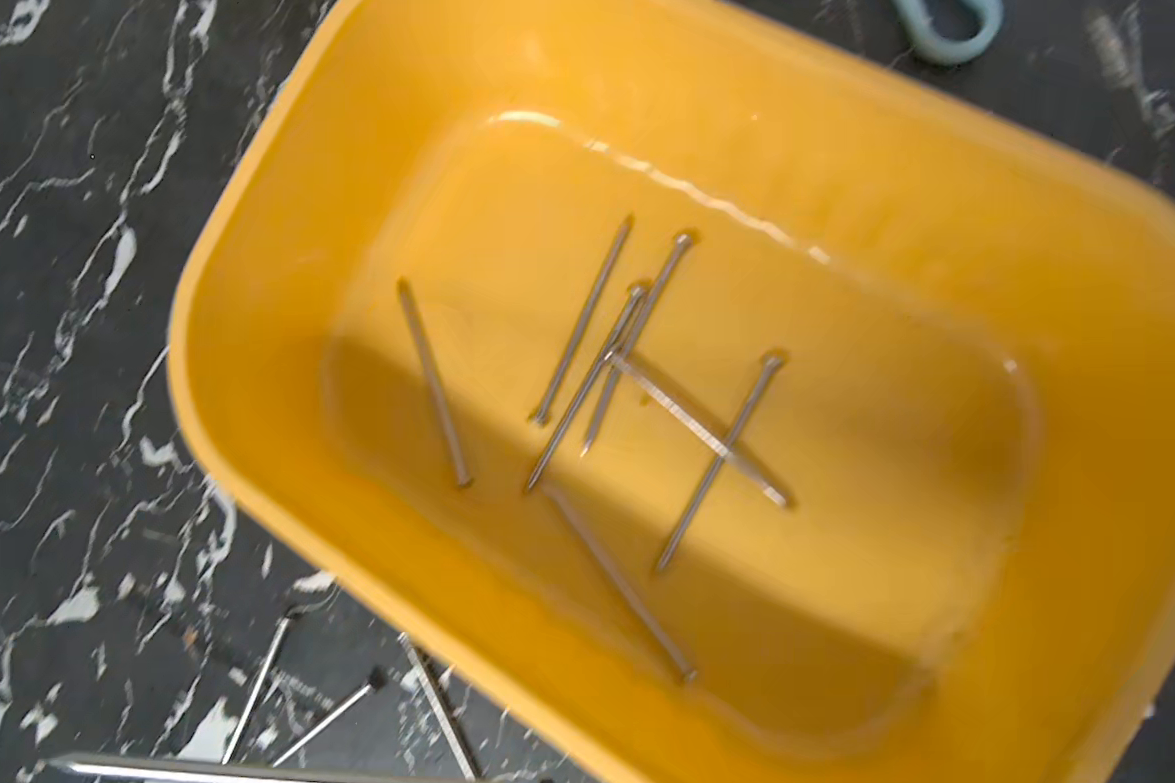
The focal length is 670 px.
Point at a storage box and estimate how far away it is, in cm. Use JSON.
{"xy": [1116, 664], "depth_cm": 13.9}
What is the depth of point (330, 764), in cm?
23.3
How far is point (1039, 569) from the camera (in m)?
0.180
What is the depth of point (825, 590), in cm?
20.6
